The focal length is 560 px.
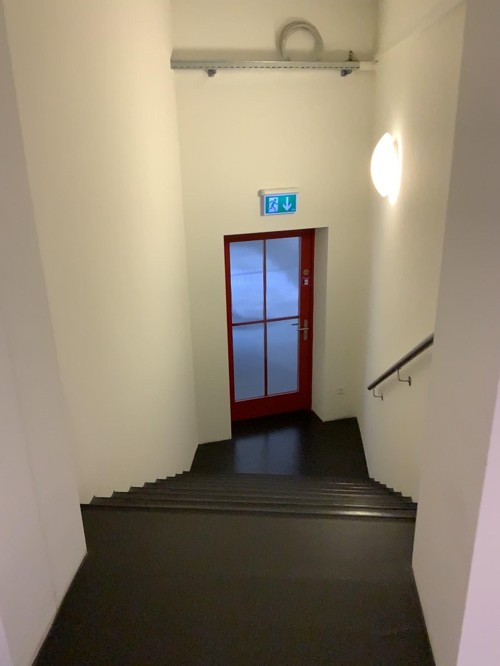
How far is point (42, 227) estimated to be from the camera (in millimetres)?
2157

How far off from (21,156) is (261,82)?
3562mm

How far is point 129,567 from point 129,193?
205cm

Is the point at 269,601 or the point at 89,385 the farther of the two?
the point at 89,385

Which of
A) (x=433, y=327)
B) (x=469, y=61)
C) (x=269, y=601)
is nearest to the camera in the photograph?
(x=469, y=61)

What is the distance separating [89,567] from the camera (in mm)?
2104

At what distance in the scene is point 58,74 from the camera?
2.29 m

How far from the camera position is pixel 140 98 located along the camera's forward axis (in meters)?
3.45

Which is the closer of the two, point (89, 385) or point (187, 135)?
point (89, 385)

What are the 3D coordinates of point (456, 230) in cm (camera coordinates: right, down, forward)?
(52, -26, 142)

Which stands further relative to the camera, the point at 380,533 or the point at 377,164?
the point at 377,164

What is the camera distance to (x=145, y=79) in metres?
3.57

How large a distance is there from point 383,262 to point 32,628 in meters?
3.39

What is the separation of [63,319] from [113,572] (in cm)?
103

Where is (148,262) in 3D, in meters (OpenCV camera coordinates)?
(-0.66, -0.46, 3.65)

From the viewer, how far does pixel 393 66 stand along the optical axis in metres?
3.90

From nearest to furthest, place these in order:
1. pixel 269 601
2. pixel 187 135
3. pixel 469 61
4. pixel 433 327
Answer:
1. pixel 469 61
2. pixel 269 601
3. pixel 433 327
4. pixel 187 135

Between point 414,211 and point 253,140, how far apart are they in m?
2.14

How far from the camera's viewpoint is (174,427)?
14.4 ft

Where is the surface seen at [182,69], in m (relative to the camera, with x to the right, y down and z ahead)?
(-0.53, -2.09, 4.42)

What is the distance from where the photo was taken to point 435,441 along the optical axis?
65.1 inches

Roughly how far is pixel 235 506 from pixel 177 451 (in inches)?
82.1

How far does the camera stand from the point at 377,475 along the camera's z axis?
4.40 m
